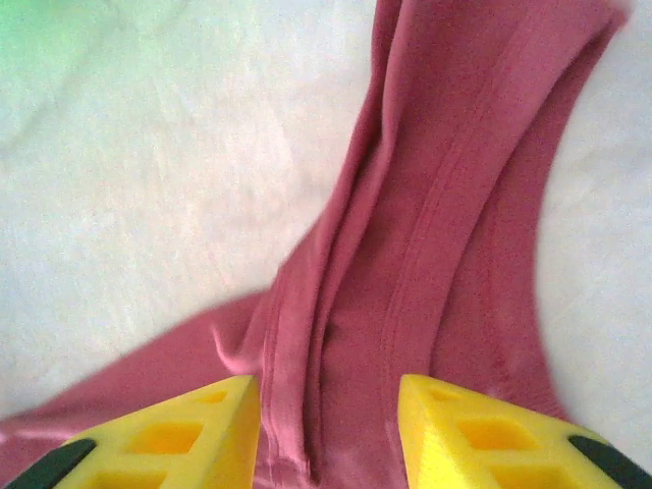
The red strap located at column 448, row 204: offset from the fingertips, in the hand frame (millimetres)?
Right by 44 millimeters / up by 22 millimeters / forward by 69 millimeters
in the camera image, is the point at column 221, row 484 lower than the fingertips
Yes
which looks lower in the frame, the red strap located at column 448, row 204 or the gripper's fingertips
The gripper's fingertips
